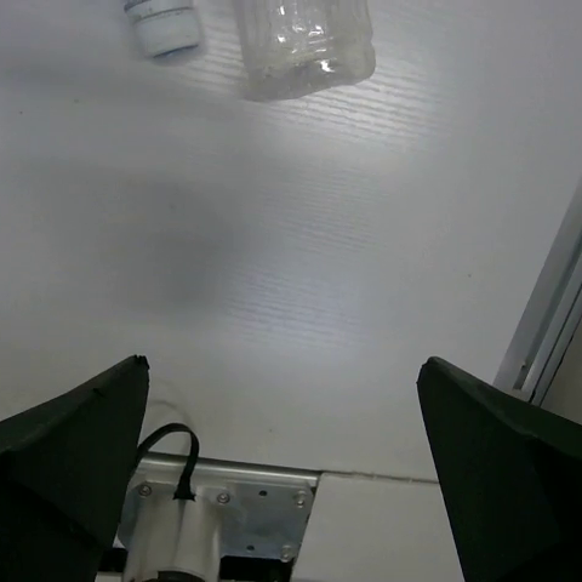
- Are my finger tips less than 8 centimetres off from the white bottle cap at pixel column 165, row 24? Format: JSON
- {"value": false}
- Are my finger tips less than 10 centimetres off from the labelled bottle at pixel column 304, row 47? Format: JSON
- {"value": false}
